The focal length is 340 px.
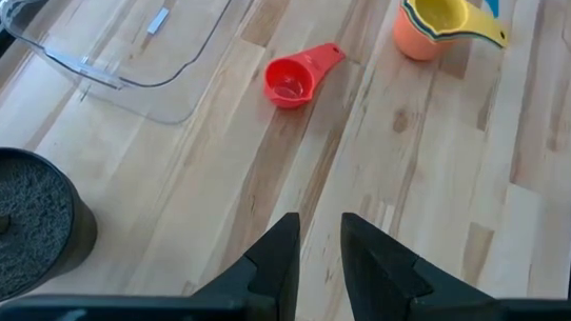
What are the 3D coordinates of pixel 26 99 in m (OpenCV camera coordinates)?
(-0.296, -0.070, 0.394)

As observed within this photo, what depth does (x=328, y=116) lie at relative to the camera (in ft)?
1.415

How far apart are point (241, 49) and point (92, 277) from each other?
31.4 centimetres

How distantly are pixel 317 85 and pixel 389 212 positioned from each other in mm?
178

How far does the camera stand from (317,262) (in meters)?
0.373

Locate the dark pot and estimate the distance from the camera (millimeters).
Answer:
(12, 215), 277 millimeters

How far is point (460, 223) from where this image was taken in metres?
0.405

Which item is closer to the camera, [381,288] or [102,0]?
[381,288]

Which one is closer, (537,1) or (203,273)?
(203,273)

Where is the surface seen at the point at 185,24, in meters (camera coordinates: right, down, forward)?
(-0.129, -0.177, 0.450)

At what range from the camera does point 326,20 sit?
47.8cm

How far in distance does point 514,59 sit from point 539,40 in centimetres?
6.5

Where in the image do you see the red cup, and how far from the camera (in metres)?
[293,80], 0.431 metres

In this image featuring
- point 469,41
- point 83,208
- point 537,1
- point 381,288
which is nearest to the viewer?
point 381,288

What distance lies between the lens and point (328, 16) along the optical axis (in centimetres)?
48.1

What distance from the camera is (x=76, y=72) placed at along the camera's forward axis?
0.410 m

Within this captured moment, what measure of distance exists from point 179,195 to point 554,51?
58.4cm

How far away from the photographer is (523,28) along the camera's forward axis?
519 millimetres

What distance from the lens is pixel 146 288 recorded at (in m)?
0.346
